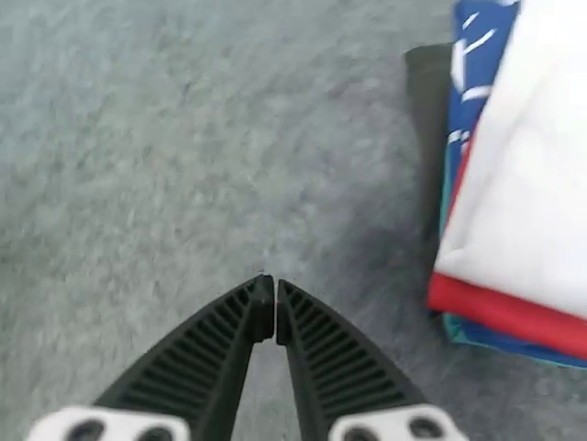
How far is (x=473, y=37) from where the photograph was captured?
7.59 inches

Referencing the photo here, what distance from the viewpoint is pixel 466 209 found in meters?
0.159

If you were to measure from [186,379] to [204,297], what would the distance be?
12.7 centimetres

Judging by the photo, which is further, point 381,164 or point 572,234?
point 381,164

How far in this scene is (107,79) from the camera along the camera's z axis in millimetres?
255

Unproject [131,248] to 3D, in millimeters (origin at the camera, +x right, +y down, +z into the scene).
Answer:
(-91, 15, 222)

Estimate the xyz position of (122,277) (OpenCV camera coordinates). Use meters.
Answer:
(-0.094, 0.029, 0.217)

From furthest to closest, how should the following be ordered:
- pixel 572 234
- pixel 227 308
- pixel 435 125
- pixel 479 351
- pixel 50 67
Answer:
pixel 50 67, pixel 435 125, pixel 479 351, pixel 572 234, pixel 227 308

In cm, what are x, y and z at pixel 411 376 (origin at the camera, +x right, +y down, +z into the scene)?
(5.2, 7.3, 19.7)

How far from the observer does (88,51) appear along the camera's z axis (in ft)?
0.860

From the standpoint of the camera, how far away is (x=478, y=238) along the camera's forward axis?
15.0 cm

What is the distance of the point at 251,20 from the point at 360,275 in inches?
6.86

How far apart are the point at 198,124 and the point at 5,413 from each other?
0.178 metres

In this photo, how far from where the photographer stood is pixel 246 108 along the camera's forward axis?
24.4cm

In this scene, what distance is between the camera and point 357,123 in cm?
23.7

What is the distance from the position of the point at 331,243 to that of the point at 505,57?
11.4 centimetres

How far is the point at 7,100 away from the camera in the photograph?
0.254 m

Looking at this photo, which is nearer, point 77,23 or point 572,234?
point 572,234

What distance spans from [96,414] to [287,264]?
14.7cm

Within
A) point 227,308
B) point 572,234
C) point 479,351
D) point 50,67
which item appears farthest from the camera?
point 50,67

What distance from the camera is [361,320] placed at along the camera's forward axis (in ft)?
0.671

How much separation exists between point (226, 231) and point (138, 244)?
4.8cm

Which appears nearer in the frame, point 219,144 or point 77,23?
point 219,144
